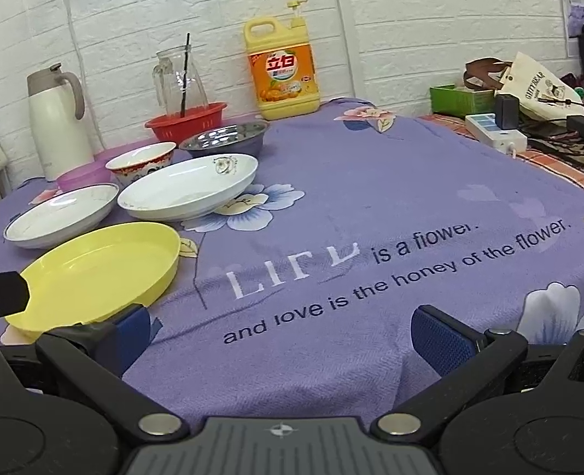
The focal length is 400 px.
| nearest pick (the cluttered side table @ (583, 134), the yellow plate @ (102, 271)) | the yellow plate |
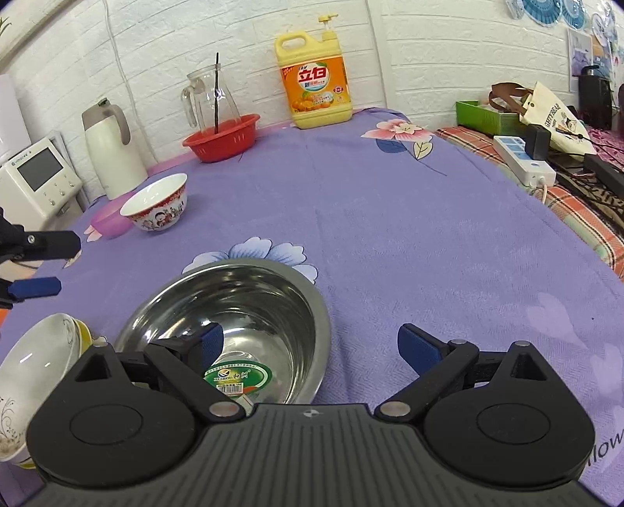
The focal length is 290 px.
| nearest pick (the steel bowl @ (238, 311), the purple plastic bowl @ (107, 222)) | the steel bowl |
